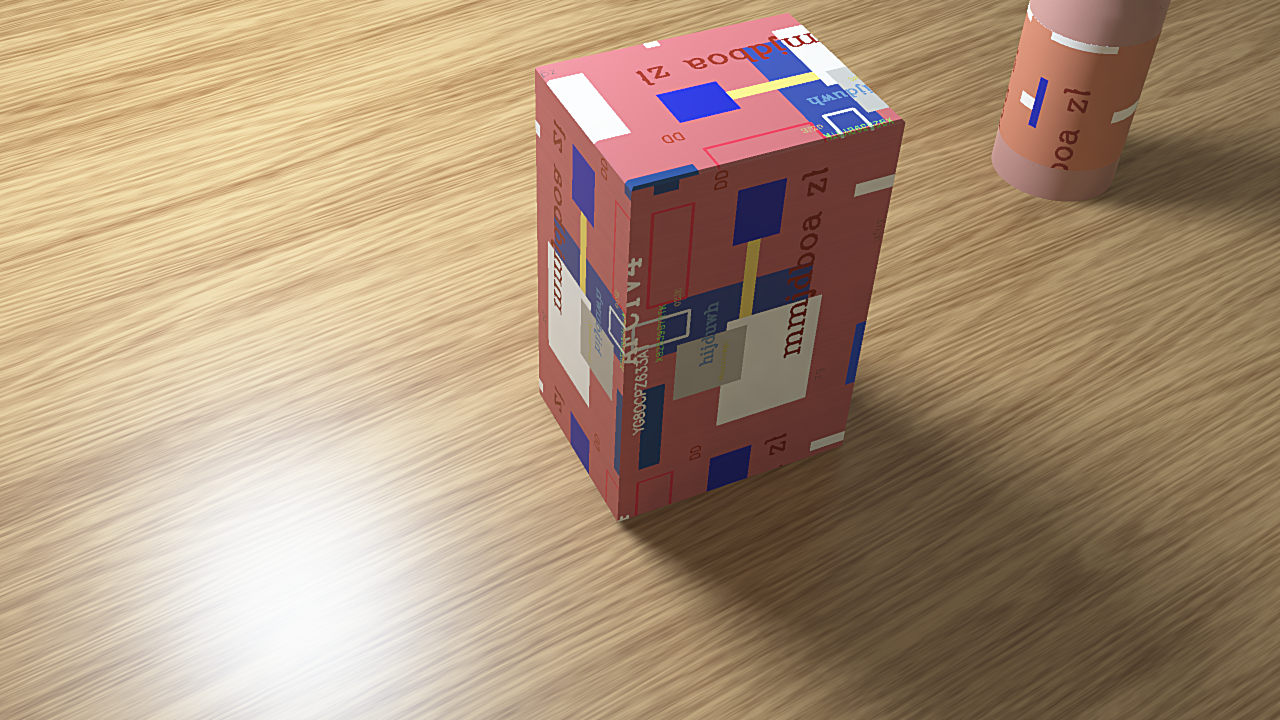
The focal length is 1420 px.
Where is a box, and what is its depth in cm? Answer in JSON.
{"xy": [706, 254], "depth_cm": 37.5}
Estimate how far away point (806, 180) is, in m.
0.374
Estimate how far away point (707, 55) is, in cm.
39.6
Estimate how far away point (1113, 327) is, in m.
0.511
